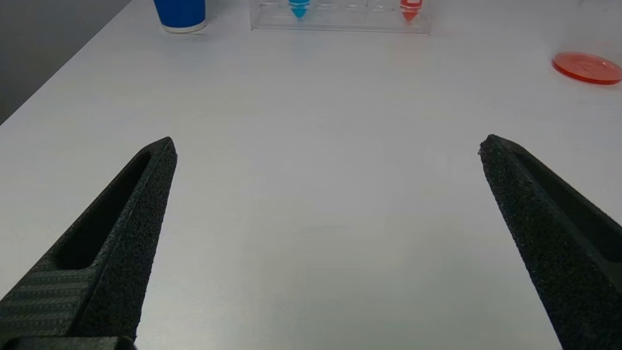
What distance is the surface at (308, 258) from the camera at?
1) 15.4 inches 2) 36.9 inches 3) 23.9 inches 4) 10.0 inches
4) 10.0 inches
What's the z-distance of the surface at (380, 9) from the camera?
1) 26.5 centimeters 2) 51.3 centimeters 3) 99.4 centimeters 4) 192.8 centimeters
2) 51.3 centimeters
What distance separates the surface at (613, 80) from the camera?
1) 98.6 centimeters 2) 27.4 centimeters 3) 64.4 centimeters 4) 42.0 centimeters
4) 42.0 centimeters
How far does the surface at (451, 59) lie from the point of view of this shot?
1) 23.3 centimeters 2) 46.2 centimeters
2) 46.2 centimeters
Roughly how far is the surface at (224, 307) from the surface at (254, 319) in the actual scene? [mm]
19 millimeters
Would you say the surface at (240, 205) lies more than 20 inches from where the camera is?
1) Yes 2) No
2) No
